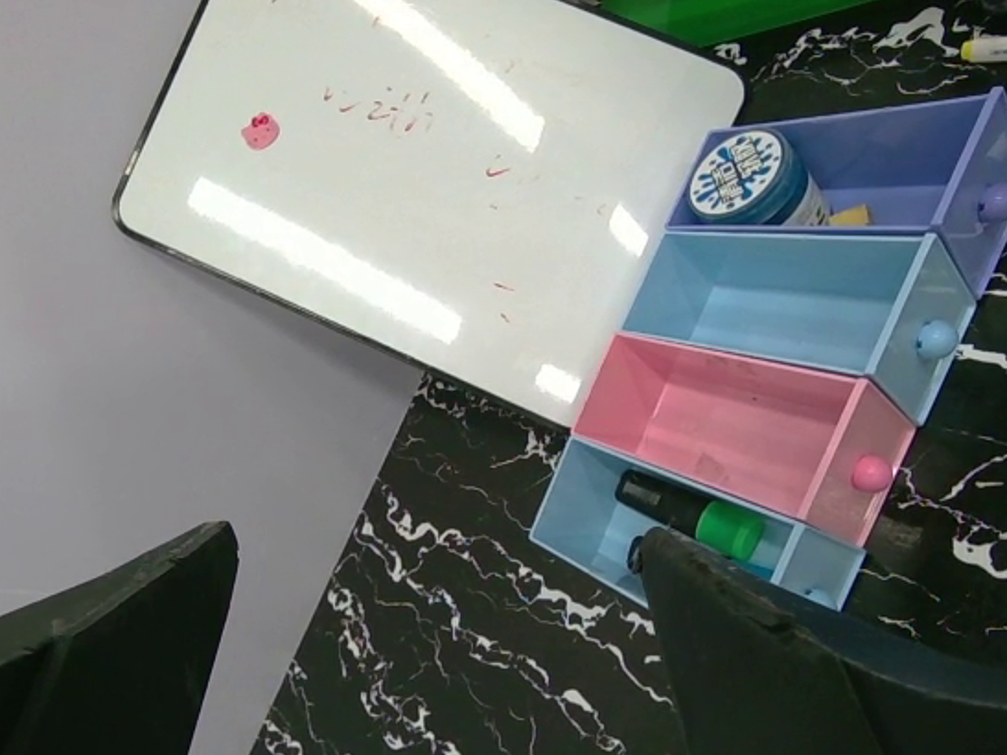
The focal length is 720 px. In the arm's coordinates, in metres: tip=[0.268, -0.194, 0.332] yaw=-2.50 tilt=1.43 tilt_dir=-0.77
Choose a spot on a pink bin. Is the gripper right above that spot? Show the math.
Pink bin: pixel (809, 444)
Where the gripper would land: (927, 709)
Error right in the picture ≈ -0.020 m
Error up in the picture ≈ 0.151 m
Picture right, in the arm's axes = (cos(yaw), sin(yaw)) = (cos(-2.50), sin(-2.50)) = (-0.801, -0.598)
Picture up, in the arm's axes = (-sin(yaw), cos(yaw)) = (0.598, -0.801)
Move = error right · picture right + error up · picture up = -0.020 · (-0.801, -0.598) + 0.151 · (0.598, -0.801) = (0.106, -0.109) m
New position = tip + move = (0.268, -0.194) + (0.106, -0.109) = (0.374, -0.303) m
Distance to move = √(0.106² + (-0.109)²) = 0.152 m
Lined up (within 0.02 m)? 0.152 ≥ 0.02, so no
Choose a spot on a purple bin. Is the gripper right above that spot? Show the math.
Purple bin: pixel (925, 177)
Where the gripper would land: (927, 709)
Error right in the picture ≈ 0.082 m
Error up in the picture ≈ 0.284 m
Picture right, in the arm's axes = (cos(yaw), sin(yaw)) = (cos(-2.50), sin(-2.50)) = (-0.801, -0.598)
Picture up, in the arm's axes = (-sin(yaw), cos(yaw)) = (0.598, -0.801)
Move = error right · picture right + error up · picture up = 0.082 · (-0.801, -0.598) + 0.284 · (0.598, -0.801) = (0.104, -0.277) m
New position = tip + move = (0.268, -0.194) + (0.104, -0.277) = (0.372, -0.471) m
Distance to move = √(0.104² + (-0.277)²) = 0.296 m
Lined up (within 0.02 m)? 0.296 ≥ 0.02, so no
